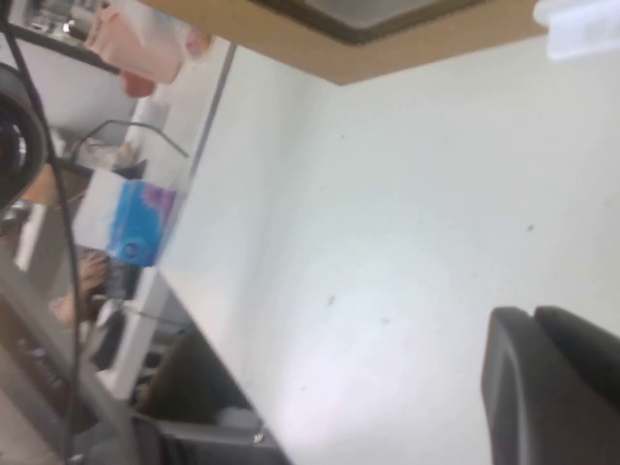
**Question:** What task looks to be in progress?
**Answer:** No clear task is visible; the camera is just looking across a mostly bare white surface.

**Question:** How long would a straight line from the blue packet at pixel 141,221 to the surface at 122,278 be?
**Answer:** 18.8 cm.

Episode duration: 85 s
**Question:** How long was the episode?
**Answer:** 85 s

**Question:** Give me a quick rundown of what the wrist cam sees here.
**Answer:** The view is tilted and a bit blurry, mostly filled by a plain white surface with a few small dark specks. A tan-edged object with a dark inside runs along the top, and a dark grey piece pokes in at the lower right. The left side is cluttered, with a cable, a blue and white item and something pink.

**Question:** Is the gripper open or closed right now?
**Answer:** Can't tell from this frame, since the jaws aren't clearly visible.

